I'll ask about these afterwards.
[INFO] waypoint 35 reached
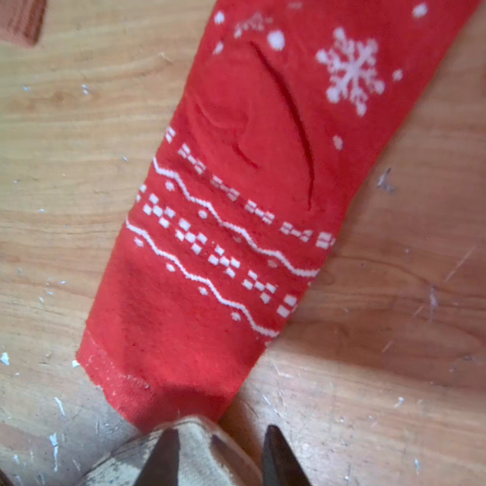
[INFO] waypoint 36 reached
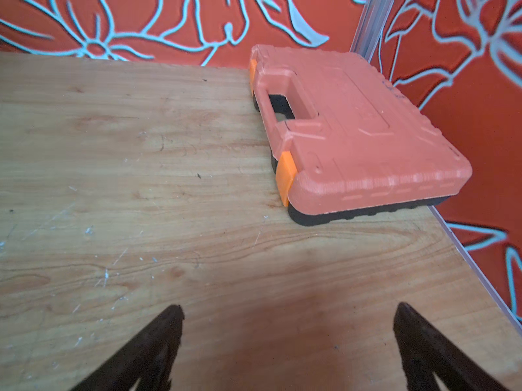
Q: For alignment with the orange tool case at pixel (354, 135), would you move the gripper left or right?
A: Right
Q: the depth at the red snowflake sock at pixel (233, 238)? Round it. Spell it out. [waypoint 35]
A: Five inches
